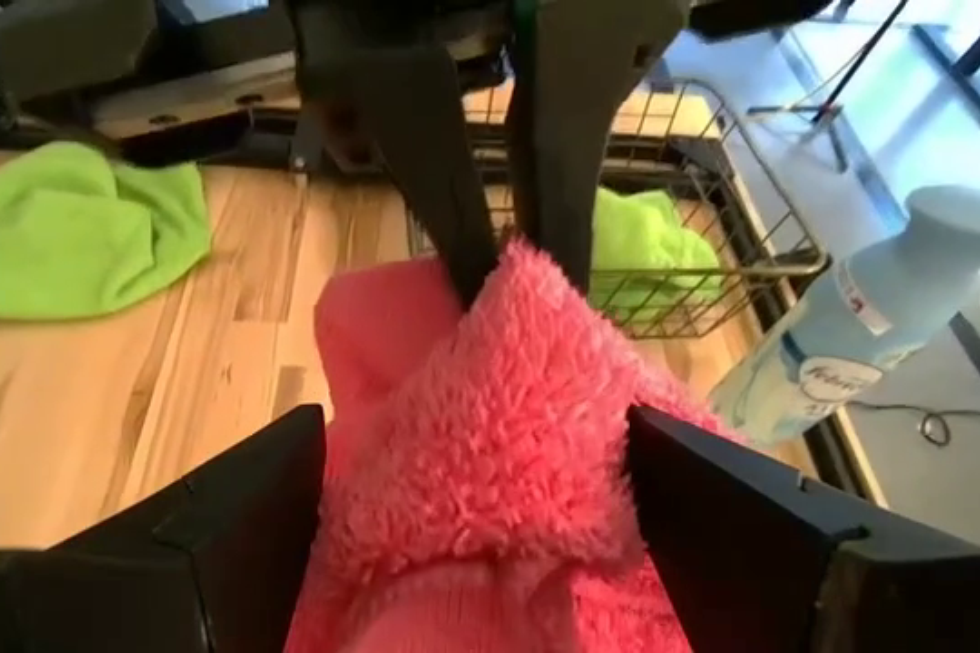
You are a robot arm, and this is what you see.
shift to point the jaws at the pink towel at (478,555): 0.2 cm left, 1.0 cm down
